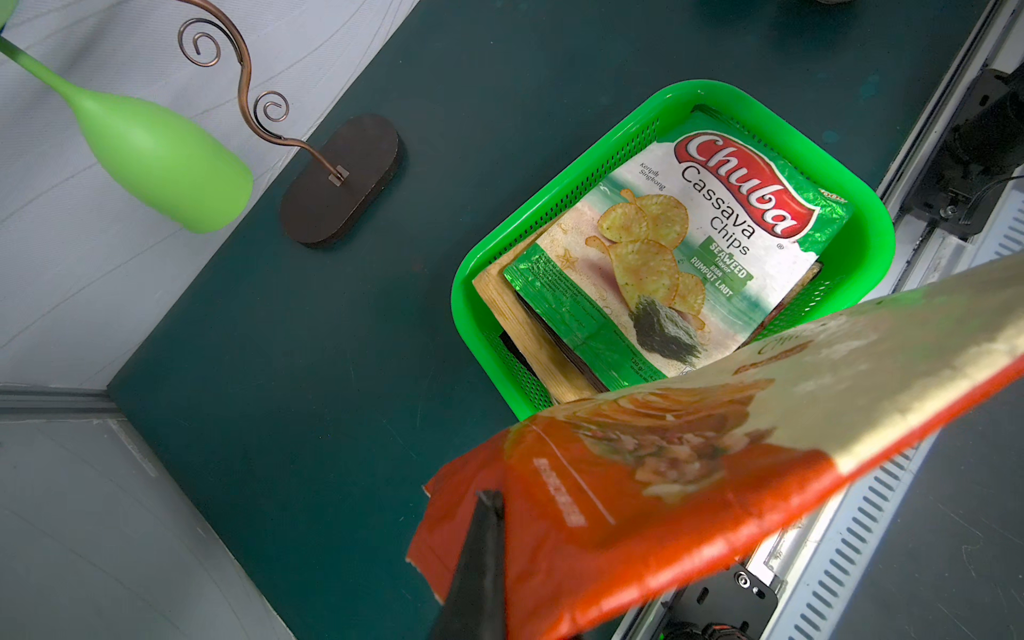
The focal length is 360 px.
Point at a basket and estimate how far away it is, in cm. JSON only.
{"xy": [855, 261], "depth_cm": 32.2}
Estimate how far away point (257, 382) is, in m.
0.486
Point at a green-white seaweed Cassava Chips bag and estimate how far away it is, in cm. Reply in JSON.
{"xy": [663, 268], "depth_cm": 32.1}
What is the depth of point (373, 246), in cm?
50.5
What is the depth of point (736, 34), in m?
0.492
